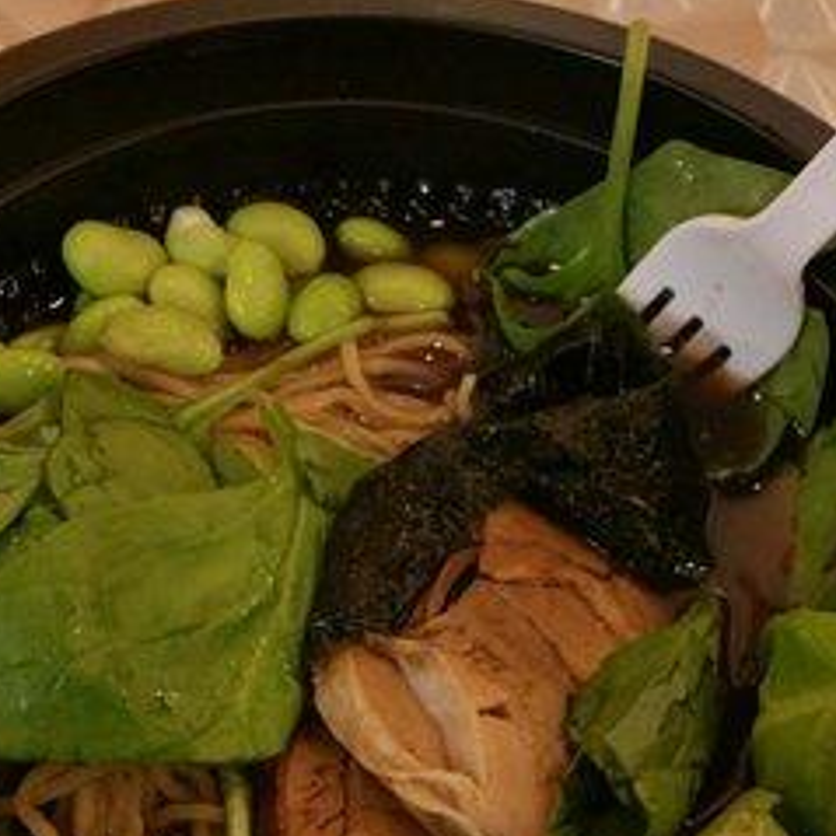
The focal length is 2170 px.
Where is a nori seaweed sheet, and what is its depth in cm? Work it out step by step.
Location: (536, 456)
Opposite edges: (320, 578), (676, 407)
Apparent span = √((676 - 320)² + (578 - 407)²) = 395 px
Physical span ≈ 5.7 cm
Depth = focal length × physical span / apparent span = 2170 × 5.7 / 395 = 31.3 cm
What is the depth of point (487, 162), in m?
0.360
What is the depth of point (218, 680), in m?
0.290
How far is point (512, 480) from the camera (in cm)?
31.5
